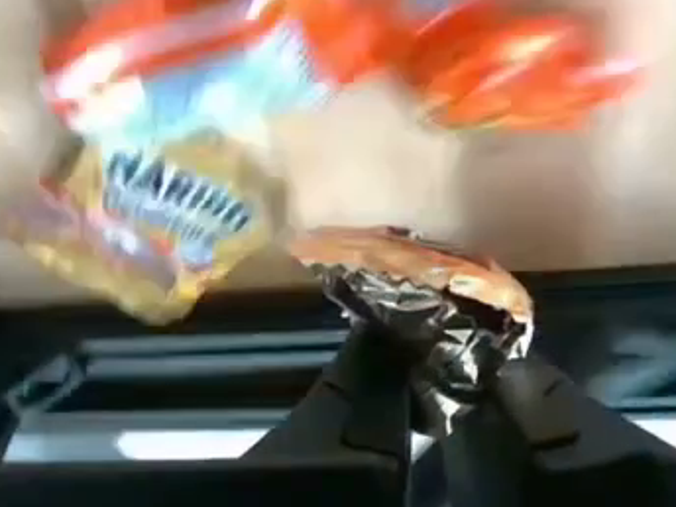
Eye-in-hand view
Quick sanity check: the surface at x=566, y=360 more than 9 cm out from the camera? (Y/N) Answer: Y.
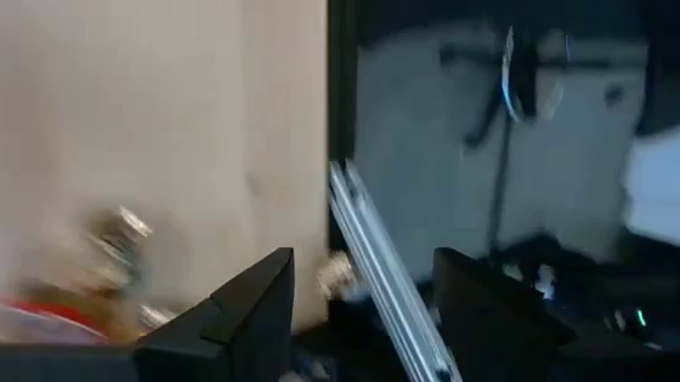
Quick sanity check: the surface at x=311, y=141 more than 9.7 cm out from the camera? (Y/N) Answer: Y.
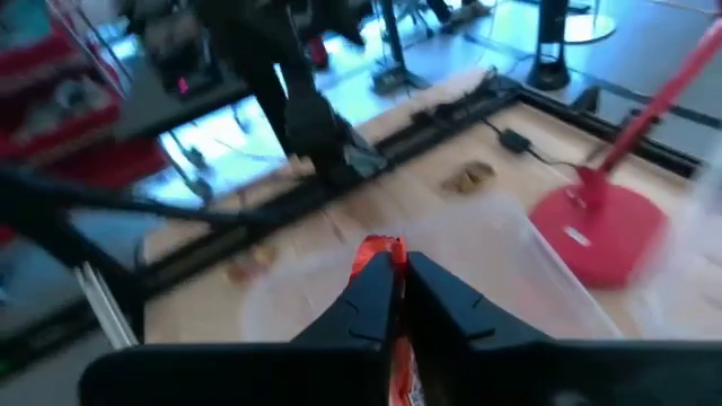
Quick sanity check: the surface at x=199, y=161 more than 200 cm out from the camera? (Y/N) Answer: Y.
